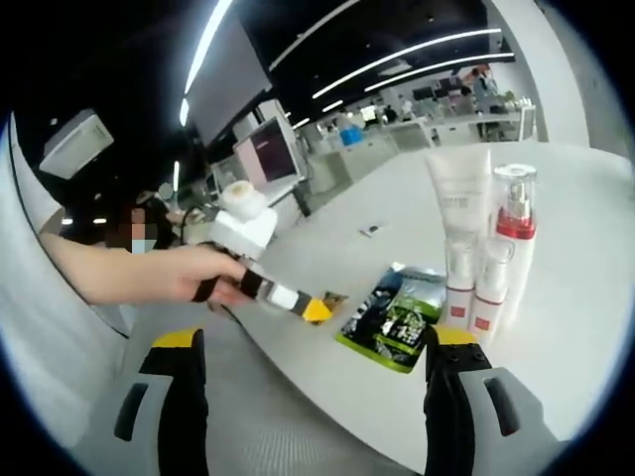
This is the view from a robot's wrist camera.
Pixel (209, 74) closer than the gold sachet at (333, 297)? Return a boolean. False
Checking: how far is pixel (209, 74) from the gold sachet at (333, 297)? [centimeters] Number only. 90.3
Pixel (298, 160) is further than pixel (314, 278) by how much? [centimeters] Number only. 28.3
How far does the tall white tube at (462, 203) lie from the point of view of this shot? [centimeters] Number only. 14.1
I'd like the distance from the camera to pixel (330, 182). [centimeters] Number only. 356.0
how far is it the tall white tube at (462, 203) to pixel (399, 294)
[centimeters] Number only. 16.7
Tell me which of pixel (399, 294) and pixel (471, 105) is more distant from the lens. pixel (471, 105)
Say the depth of pixel (211, 259). [centimeters] Number only. 19.5
